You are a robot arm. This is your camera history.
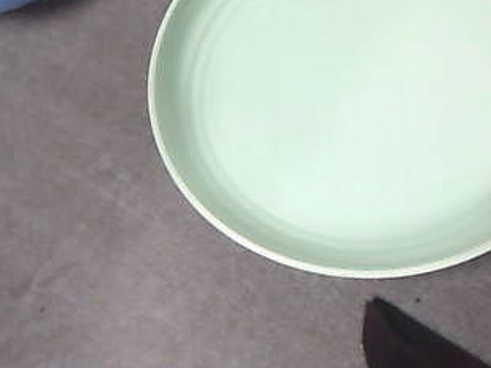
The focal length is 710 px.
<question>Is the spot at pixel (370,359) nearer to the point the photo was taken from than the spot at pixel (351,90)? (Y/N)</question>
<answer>Y</answer>
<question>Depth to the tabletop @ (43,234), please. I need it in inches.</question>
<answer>14.0 inches</answer>
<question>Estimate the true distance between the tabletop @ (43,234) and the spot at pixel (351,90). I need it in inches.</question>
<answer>6.7 inches</answer>
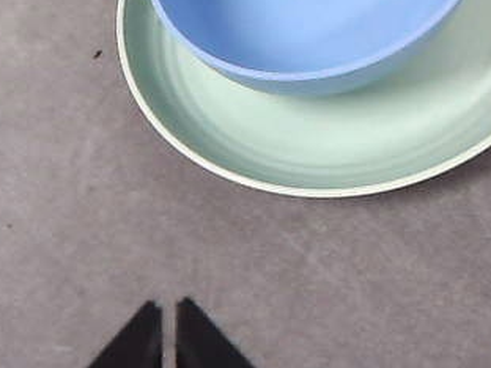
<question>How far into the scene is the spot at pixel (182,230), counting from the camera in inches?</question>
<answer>12.6 inches</answer>
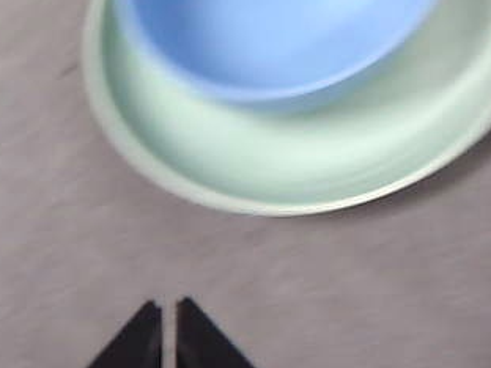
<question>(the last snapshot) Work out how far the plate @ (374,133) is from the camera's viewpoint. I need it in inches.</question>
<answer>12.5 inches</answer>
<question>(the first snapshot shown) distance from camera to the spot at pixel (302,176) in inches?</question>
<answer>13.3 inches</answer>
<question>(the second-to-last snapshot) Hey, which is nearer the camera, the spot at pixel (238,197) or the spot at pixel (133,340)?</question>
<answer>the spot at pixel (133,340)</answer>
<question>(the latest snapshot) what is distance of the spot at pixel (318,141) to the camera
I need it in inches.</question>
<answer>12.7 inches</answer>
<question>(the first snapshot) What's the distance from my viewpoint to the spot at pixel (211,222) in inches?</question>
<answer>12.7 inches</answer>
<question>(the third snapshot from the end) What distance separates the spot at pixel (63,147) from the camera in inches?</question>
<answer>14.6 inches</answer>
